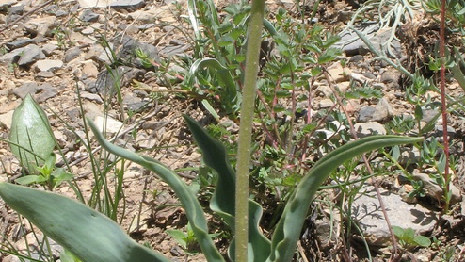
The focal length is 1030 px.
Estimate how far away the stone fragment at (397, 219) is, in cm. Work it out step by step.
Edge pixels: (352, 219), (436, 220)
Real size ~ 3.8 cm
Size in the image = sqrt((436 - 352)**2 + (220 - 219)**2) = 84 px
Distance = focal length * real size / size in the image = 1030 * 3.8 / 84 = 46.6 cm
